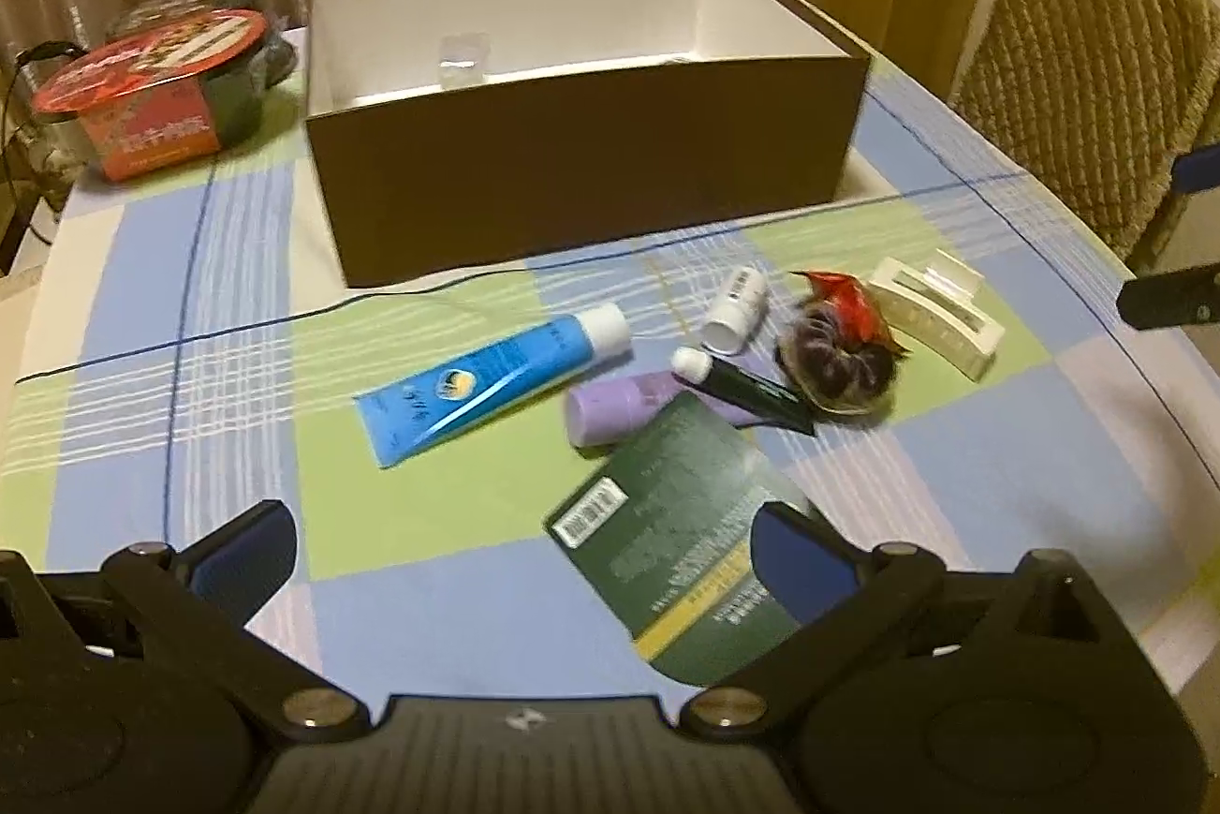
Input: Which object lies further away from the lens, the blue tube at column 489, row 377 or the checked tablecloth at column 241, row 265?
Output: The checked tablecloth.
Input: Width of the blue tube at column 489, row 377 please. Use inches.
Output: Around 1.3 inches.
Input: What is the maximum extent of the blue tube at column 489, row 377? Use inches.
Output: Around 5.5 inches.
